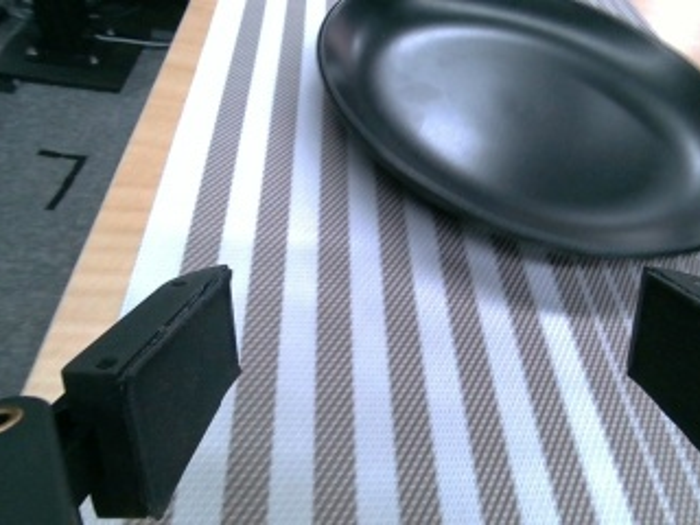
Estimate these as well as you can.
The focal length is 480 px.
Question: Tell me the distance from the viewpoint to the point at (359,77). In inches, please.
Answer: 8.8

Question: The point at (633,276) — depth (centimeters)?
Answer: 18.4

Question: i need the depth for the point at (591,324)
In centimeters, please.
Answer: 16.7

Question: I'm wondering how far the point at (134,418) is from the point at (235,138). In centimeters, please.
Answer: 16.0

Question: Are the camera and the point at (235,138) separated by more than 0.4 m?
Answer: No.

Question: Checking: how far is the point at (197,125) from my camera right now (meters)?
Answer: 0.207

